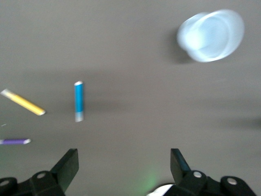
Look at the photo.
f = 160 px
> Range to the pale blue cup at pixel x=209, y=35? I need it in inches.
approx. 14.4 in
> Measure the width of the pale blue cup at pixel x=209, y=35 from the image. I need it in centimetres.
approx. 15.8 cm
